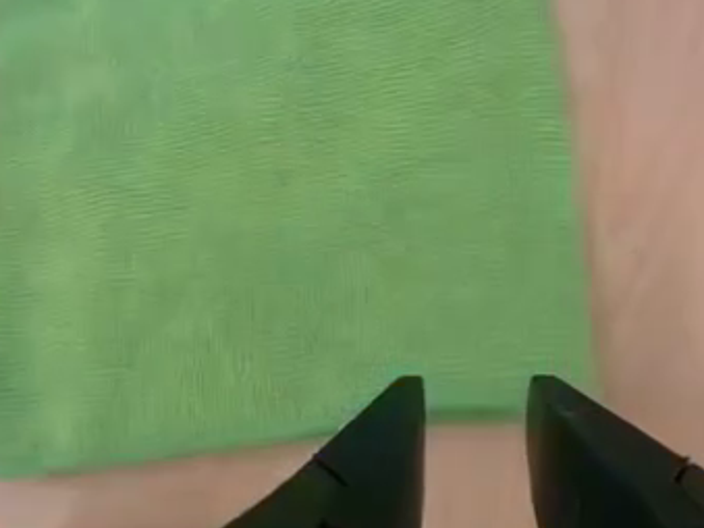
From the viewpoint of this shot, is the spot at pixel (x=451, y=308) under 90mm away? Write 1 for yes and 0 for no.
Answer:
0
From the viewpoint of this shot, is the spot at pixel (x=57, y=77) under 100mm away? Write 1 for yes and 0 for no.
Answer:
0
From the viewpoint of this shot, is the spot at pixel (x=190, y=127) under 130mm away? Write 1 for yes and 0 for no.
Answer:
0
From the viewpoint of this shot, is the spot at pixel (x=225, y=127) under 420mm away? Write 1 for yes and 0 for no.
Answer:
1
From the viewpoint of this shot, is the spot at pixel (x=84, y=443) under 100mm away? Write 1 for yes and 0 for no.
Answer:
0
